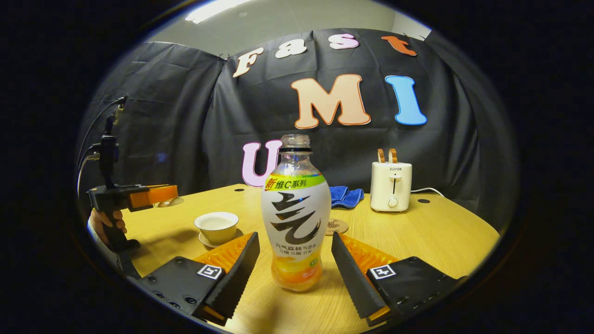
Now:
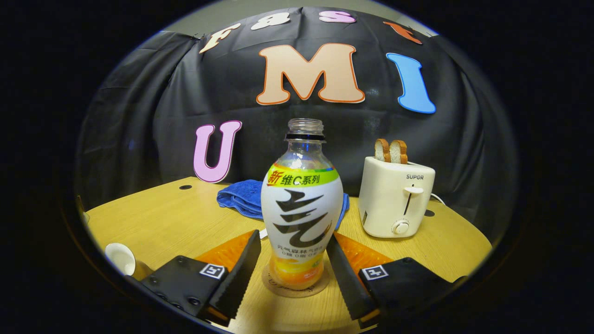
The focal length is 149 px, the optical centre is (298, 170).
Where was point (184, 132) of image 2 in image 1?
[233, 147]
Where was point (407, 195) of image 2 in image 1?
[392, 180]
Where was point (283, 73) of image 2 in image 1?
[311, 104]
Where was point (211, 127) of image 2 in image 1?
[257, 144]
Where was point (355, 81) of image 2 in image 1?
[363, 107]
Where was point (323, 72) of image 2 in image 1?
[339, 102]
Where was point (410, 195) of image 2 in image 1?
[394, 180]
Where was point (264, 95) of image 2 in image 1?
[300, 121]
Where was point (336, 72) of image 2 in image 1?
[349, 101]
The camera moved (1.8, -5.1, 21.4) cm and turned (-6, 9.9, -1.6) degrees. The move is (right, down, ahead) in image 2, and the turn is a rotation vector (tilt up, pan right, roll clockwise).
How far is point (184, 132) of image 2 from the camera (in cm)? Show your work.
In image 1: (233, 147)
Lens distortion: too large to triangulate
Depth by eye ≈ 60.7 cm
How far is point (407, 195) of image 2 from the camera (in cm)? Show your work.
In image 1: (392, 180)
Lens distortion: too large to triangulate
Depth by eye ≈ 20.8 cm
